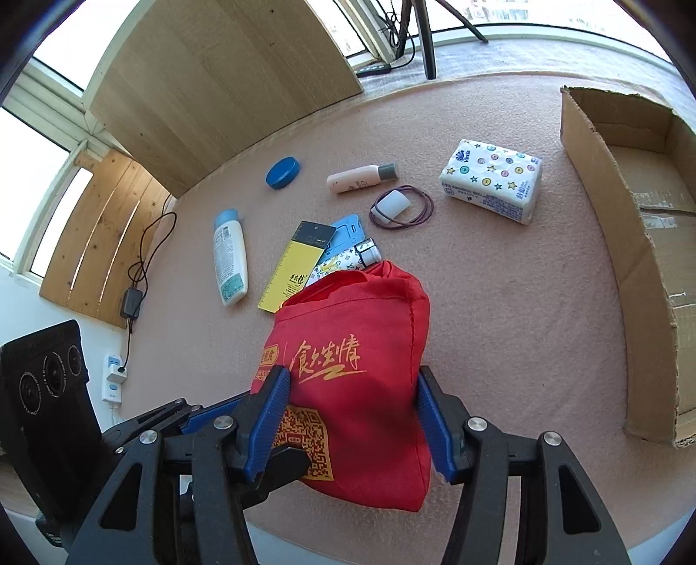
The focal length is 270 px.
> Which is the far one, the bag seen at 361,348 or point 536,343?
point 536,343
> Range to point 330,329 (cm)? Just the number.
12.0
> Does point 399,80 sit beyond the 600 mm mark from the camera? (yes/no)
No.
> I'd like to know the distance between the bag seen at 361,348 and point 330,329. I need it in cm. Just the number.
1.9
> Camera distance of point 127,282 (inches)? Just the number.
20.3
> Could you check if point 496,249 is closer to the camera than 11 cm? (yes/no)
No.
